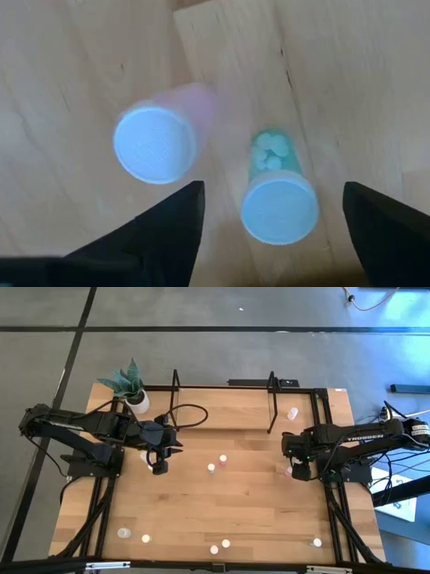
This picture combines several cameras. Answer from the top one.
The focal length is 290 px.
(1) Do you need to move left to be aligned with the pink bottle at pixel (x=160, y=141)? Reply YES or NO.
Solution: YES
